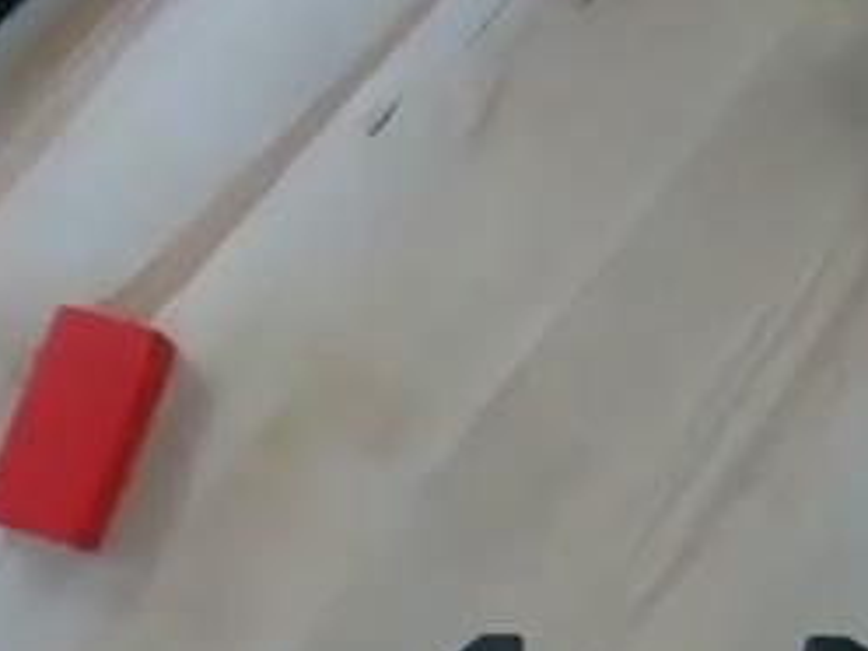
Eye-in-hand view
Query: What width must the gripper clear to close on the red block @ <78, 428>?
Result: About 3.1 centimetres across.
